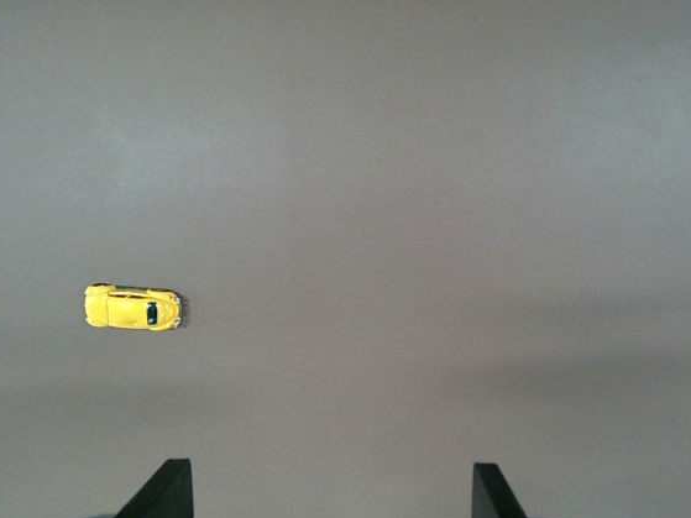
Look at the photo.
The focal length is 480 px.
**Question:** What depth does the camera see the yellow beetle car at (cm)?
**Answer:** 52.2 cm

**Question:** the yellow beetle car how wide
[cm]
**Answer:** 4.6 cm

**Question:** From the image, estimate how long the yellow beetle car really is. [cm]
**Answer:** 10.4 cm

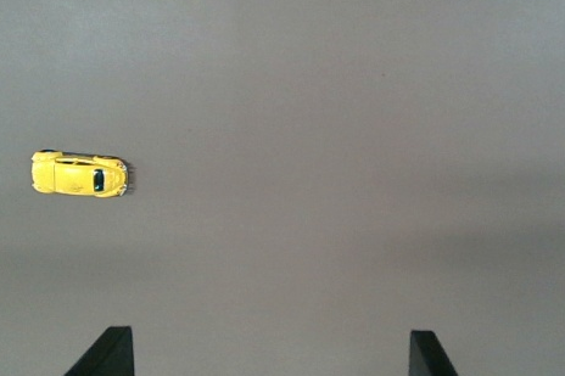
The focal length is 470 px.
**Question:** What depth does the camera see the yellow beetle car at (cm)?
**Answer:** 51.8 cm

